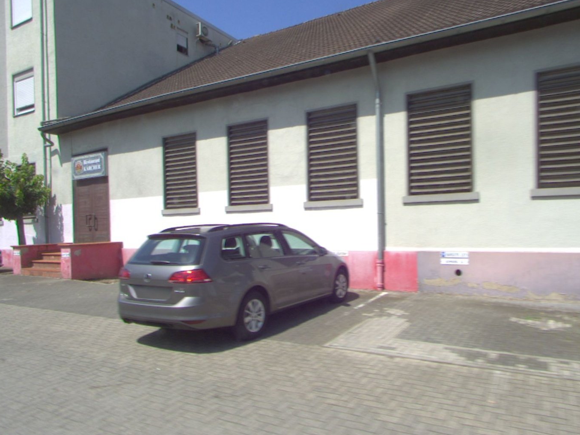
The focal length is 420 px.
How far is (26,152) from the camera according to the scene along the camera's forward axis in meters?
16.7

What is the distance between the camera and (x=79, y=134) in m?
14.9

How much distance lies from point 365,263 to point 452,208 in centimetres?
215

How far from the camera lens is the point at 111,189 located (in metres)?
13.9

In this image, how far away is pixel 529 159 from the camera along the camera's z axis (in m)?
7.49

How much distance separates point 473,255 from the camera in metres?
7.92

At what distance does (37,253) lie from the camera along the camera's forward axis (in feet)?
46.0

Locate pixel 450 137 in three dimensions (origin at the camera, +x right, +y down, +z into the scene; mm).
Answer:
(3202, -1537, 8273)

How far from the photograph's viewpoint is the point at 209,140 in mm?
11652

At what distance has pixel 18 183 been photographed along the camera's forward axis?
576 inches

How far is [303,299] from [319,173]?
4.23m

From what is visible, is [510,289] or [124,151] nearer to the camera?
[510,289]

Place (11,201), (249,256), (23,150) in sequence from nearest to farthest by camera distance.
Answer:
(249,256), (11,201), (23,150)

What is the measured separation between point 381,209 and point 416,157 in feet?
4.22

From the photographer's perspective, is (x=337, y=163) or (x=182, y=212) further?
(x=182, y=212)

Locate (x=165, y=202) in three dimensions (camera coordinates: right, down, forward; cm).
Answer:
(-363, -41, 1261)

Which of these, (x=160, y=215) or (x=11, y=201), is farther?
(x=11, y=201)

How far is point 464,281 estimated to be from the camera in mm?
8011

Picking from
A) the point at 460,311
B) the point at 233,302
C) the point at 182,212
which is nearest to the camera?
the point at 233,302

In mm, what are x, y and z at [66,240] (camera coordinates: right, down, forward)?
(-7833, 798, 15240)

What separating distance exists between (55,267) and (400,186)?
10.6 m

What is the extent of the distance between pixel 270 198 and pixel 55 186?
9.39 meters

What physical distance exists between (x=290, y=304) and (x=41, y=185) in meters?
12.4
